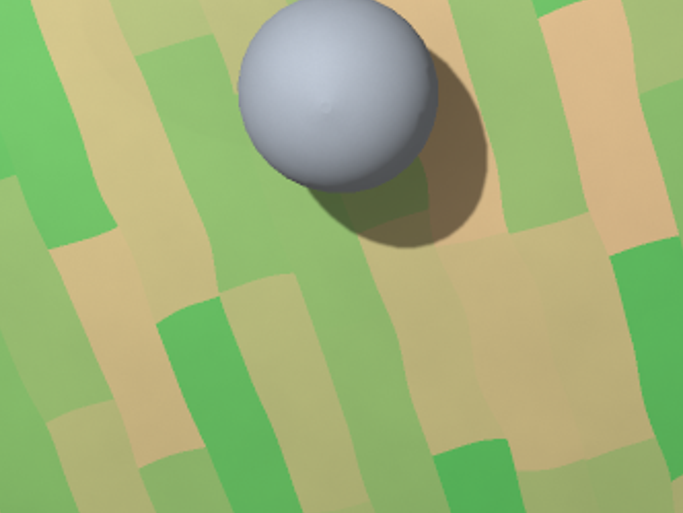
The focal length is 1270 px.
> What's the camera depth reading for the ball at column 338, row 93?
39.9 centimeters, roughly.
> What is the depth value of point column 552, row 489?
Point column 552, row 489 sits about 49.4 centimeters away.
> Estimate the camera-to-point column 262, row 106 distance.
Point column 262, row 106 sits about 41.0 centimeters away.
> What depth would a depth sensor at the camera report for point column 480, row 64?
The camera is 45.6 centimeters from point column 480, row 64.
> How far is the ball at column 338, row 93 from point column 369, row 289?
Roughly 10.6 centimeters in a straight line.
